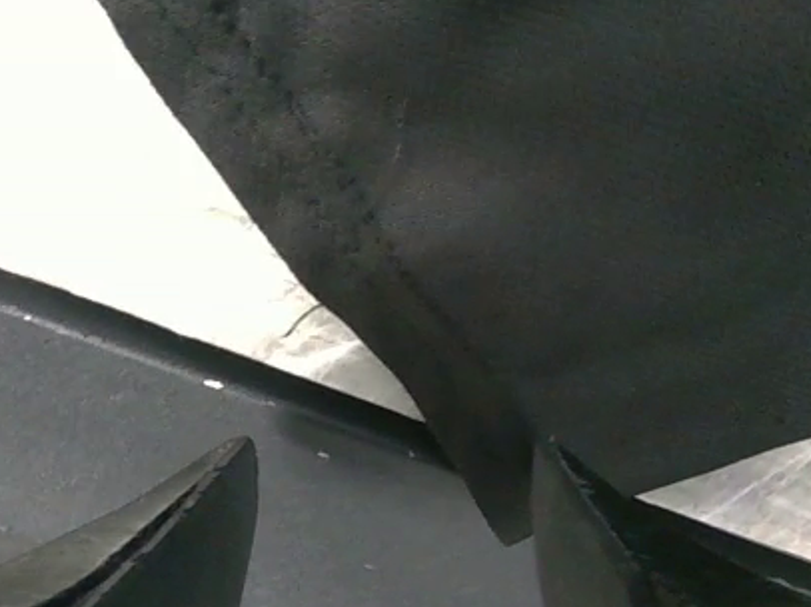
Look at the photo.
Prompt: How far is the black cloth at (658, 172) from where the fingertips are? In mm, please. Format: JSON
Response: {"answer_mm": 70}

